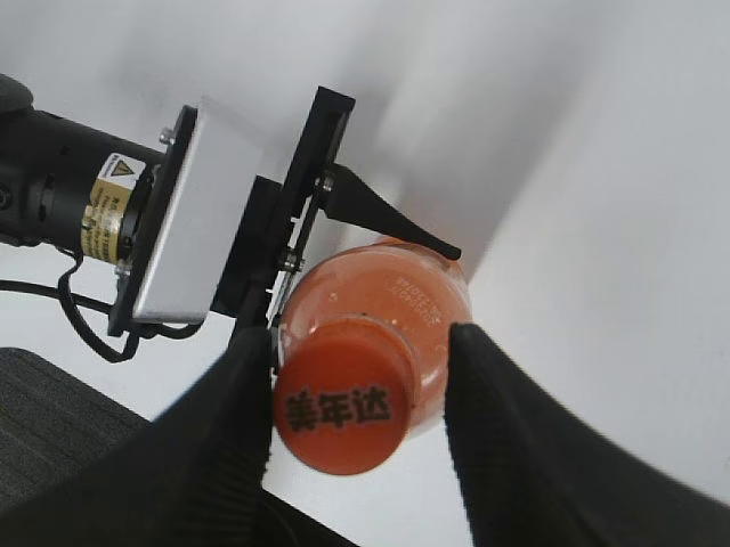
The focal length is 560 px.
1. Can you tell how much farther the camera is from the surface at [659, 27] than from the cap at pixel [343, 411]? (in inches)
I'd say 7.9 inches.
2. I'm checking: the surface at [434, 163] further than 30 inches from the camera?
No
3. What distance is the surface at [337, 299] from the camera at? (in inches)
That's 6.0 inches.
4. What's the distance to the surface at [297, 227] from the camera position? (in inches)
Looks like 10.5 inches.
5. Estimate the distance between the camera and the surface at [508, 51]. (in inches)
13.0 inches.
6. From this vantage point, how far off is the surface at [545, 217]? (in inches)
Somewhere near 13.1 inches.
7. What's the distance from my viewpoint to the surface at [309, 124]? (in inches)
Its depth is about 10.3 inches.
